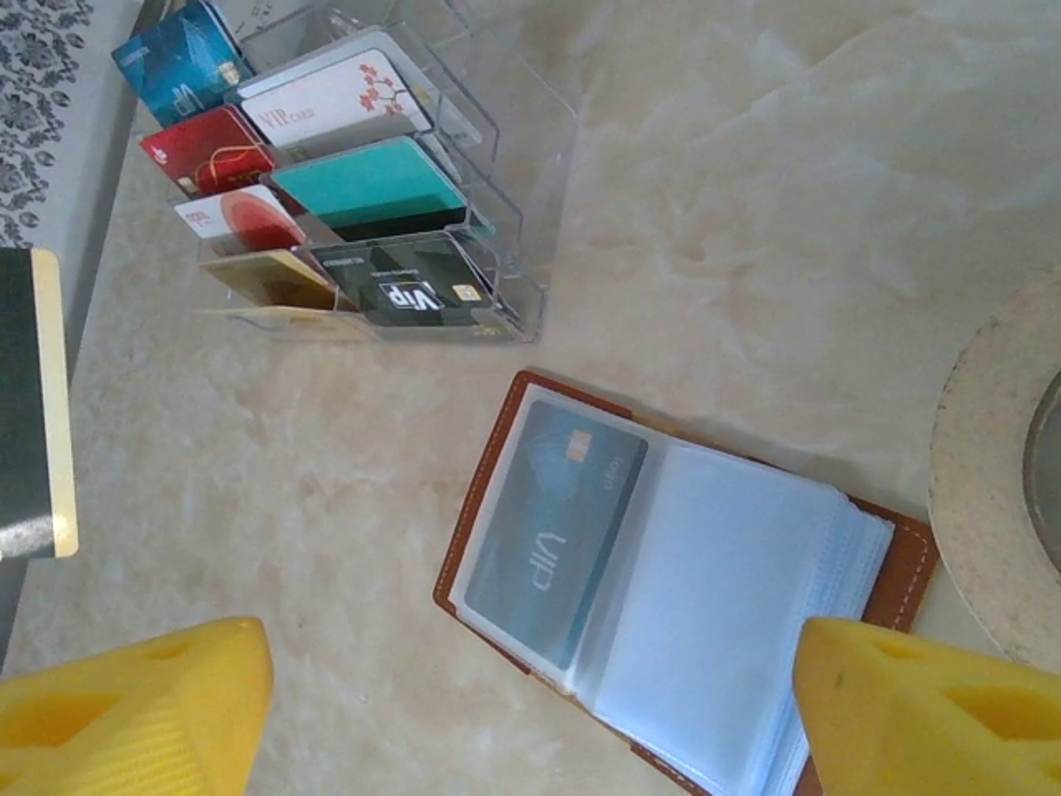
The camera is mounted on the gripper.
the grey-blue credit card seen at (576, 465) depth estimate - 23.7 centimeters
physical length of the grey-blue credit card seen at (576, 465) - 8.4 centimeters
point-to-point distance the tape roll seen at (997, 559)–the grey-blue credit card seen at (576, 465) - 12.9 centimeters
